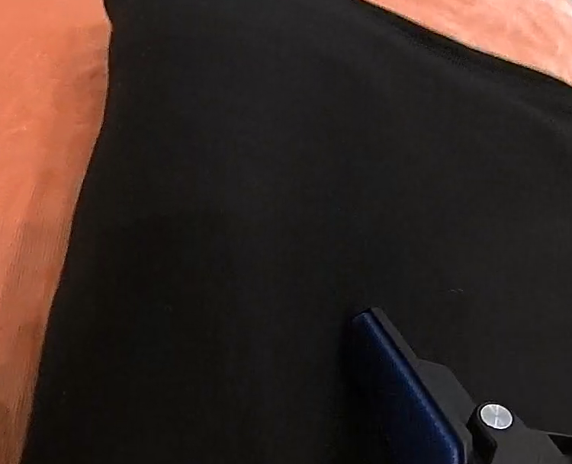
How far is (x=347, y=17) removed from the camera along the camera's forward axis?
0.202m

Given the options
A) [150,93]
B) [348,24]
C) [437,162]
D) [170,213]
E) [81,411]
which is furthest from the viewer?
[348,24]

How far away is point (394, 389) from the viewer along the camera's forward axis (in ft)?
0.322

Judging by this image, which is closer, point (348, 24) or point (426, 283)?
point (426, 283)

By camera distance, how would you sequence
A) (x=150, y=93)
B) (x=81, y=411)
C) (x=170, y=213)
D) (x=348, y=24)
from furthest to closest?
1. (x=348, y=24)
2. (x=150, y=93)
3. (x=170, y=213)
4. (x=81, y=411)

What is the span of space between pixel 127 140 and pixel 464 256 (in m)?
0.114

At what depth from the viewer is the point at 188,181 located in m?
0.127

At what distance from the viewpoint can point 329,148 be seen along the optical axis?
0.499ft

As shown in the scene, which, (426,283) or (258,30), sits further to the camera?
(258,30)

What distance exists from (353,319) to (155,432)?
0.185ft

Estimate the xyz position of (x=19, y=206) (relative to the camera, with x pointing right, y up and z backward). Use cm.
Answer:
(-8.9, 0.8, -14.1)

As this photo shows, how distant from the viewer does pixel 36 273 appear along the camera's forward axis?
130 mm

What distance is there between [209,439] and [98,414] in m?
0.025

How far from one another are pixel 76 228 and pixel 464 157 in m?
0.142

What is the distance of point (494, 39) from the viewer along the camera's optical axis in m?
0.350

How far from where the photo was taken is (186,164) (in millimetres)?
130

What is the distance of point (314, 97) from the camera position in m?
0.162

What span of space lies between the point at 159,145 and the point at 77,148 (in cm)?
5.2

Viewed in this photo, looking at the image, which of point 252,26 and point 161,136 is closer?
point 161,136

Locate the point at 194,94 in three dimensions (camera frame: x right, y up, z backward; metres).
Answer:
(-0.028, 0.043, -0.143)

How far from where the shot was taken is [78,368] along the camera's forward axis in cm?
9.8

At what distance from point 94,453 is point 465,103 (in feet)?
0.629

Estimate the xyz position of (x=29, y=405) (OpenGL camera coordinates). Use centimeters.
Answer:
(-6.5, -4.9, -10.7)
